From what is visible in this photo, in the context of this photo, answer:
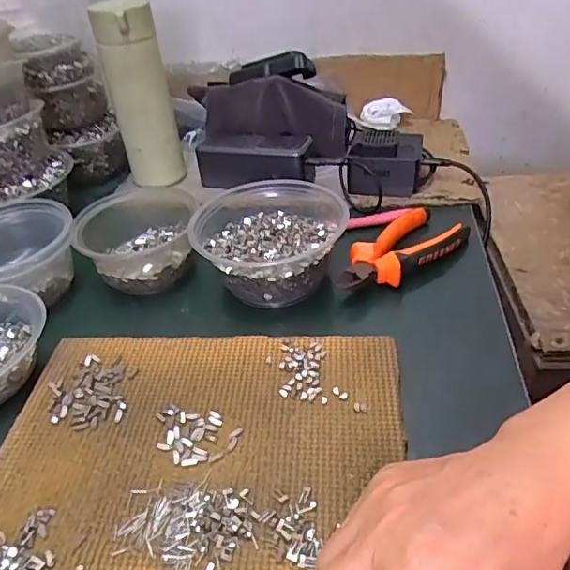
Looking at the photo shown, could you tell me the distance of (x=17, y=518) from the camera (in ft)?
1.033

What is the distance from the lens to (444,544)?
207 mm

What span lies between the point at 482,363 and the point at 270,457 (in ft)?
0.563

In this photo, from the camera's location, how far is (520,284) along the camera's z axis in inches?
18.99

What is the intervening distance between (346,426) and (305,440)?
2.9cm

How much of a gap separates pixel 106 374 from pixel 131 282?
3.87 inches

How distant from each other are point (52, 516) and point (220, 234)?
0.266 metres

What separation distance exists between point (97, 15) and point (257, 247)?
0.285 metres

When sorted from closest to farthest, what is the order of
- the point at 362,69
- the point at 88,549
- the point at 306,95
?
the point at 88,549 < the point at 306,95 < the point at 362,69

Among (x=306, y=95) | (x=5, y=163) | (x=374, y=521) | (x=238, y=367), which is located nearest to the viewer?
(x=374, y=521)

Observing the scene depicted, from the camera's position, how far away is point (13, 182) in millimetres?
537

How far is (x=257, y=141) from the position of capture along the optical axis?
0.624 m

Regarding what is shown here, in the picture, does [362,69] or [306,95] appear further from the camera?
[362,69]

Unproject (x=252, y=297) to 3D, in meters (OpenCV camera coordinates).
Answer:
(-0.027, 0.011, 0.449)

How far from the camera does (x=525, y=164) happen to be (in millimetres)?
763

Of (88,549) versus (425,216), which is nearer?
(88,549)

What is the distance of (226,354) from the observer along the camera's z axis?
1.336 ft

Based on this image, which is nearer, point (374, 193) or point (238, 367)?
point (238, 367)

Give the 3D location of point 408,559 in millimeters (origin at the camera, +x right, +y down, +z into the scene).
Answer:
(48, 108, 207)

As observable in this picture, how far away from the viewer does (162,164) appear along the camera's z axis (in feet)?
2.065

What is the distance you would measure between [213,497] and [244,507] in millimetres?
20

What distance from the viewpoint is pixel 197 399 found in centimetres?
37.2

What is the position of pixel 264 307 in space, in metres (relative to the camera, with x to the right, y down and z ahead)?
(-0.017, 0.019, 0.459)
